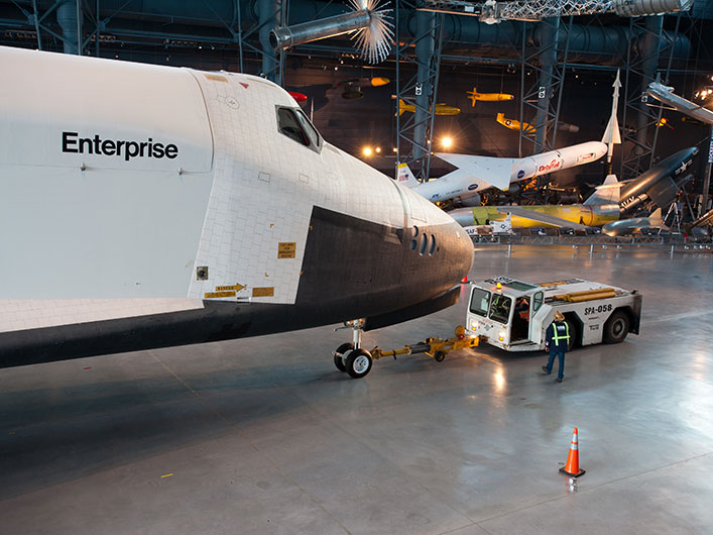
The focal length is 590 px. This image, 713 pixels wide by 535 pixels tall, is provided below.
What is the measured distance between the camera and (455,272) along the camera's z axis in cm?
968

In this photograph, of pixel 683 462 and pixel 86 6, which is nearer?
pixel 683 462

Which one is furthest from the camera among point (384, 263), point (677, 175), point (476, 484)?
point (677, 175)

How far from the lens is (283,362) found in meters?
10.9

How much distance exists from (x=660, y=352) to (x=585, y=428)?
4.91 meters

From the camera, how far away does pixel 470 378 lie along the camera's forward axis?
34.3ft

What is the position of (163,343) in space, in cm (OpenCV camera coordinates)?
(-218, 86, 666)

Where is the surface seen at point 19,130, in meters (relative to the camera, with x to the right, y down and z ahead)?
(-3.11, -1.26, 5.39)

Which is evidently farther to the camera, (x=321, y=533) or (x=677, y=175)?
(x=677, y=175)

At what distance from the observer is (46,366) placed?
10.2 meters

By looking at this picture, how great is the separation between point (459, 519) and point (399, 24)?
33562mm

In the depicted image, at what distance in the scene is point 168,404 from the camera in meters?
8.78

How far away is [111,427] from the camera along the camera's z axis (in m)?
7.91

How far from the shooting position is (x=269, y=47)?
25291 mm

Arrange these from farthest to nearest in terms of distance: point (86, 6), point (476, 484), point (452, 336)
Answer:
point (86, 6), point (452, 336), point (476, 484)

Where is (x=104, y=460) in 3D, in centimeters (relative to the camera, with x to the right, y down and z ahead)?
(-299, 229, 697)

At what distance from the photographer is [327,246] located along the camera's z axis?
7.69m

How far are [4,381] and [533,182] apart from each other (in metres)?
37.3

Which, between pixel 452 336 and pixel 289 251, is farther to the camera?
pixel 452 336

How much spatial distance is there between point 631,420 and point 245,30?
1116 inches

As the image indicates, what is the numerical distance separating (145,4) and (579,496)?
28.9 m

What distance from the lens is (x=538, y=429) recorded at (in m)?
8.29

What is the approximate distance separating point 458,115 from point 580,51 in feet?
31.0
